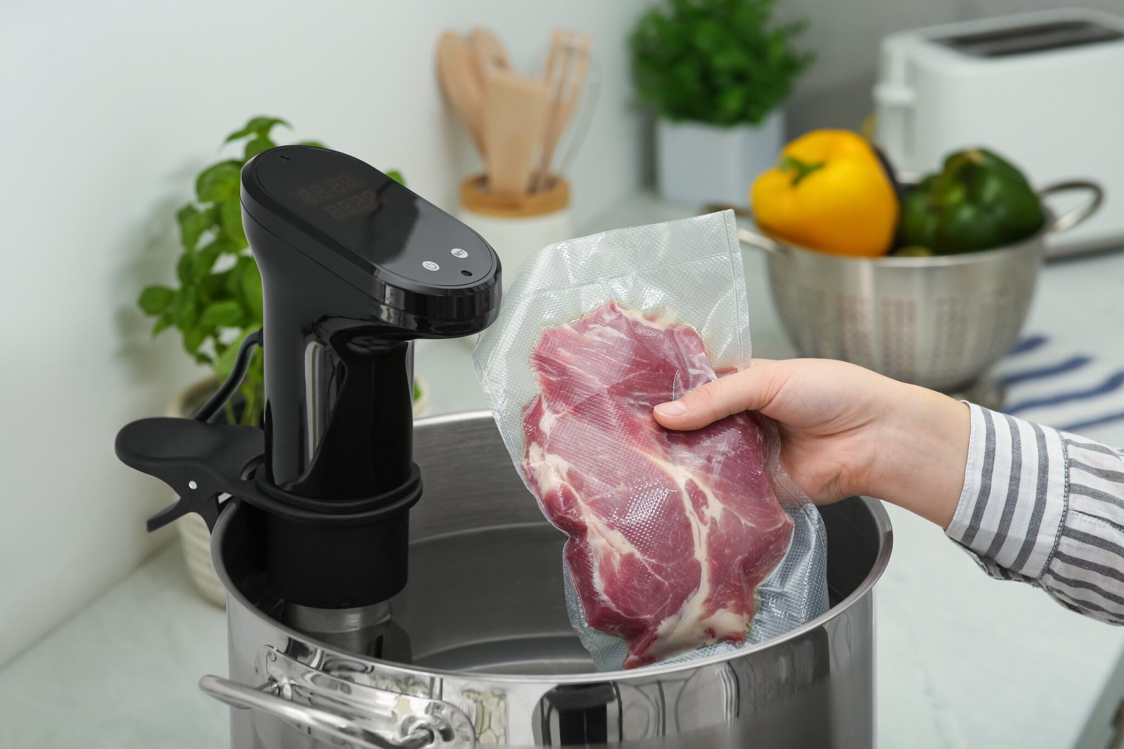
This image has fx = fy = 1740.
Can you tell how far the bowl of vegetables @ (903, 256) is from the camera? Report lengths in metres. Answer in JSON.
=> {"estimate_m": 1.52}
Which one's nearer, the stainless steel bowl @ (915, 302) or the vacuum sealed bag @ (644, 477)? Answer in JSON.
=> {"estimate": "vacuum sealed bag"}
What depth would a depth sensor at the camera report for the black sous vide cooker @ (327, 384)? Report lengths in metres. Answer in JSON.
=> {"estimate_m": 0.88}
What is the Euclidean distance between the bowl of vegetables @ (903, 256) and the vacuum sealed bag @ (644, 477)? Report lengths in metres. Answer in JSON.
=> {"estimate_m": 0.69}
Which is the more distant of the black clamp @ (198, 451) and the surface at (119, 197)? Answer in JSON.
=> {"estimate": "surface at (119, 197)"}
